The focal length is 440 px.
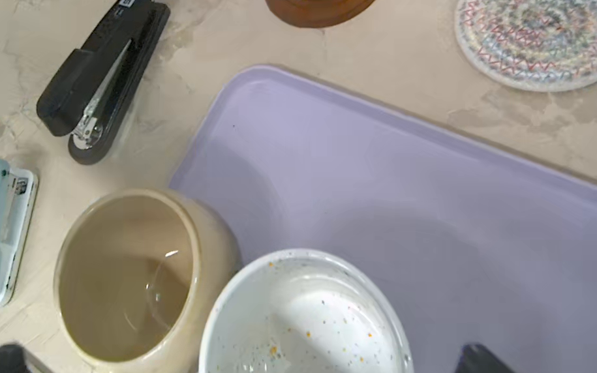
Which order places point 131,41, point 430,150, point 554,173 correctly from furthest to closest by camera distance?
1. point 131,41
2. point 430,150
3. point 554,173

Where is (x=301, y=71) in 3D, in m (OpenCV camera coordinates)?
(0.001, -0.088, 0.349)

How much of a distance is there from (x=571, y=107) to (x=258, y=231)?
0.22m

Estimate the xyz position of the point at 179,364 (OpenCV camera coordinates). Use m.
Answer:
(-0.060, 0.081, 0.226)

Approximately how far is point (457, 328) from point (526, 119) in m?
0.13

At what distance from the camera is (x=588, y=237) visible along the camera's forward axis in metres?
0.28

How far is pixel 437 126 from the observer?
317 millimetres

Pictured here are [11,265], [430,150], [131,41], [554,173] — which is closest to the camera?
[554,173]

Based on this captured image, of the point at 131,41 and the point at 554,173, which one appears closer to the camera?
the point at 554,173

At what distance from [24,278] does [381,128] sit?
0.30m

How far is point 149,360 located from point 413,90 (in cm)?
23.9

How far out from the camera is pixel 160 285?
305mm

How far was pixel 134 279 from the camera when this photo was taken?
0.955 ft

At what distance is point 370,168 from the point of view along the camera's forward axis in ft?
1.03

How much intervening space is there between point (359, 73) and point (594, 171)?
0.16 m

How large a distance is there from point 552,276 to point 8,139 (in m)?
0.44

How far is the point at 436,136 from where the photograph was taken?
1.001ft

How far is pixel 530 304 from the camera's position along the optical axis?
27.5cm

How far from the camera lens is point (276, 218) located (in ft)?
1.03

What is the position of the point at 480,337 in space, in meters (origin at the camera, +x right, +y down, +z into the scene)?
(0.098, 0.076, 0.274)

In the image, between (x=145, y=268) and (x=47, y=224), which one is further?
(x=47, y=224)

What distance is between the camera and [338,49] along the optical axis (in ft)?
1.15

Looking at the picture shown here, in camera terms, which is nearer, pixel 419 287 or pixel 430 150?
pixel 419 287
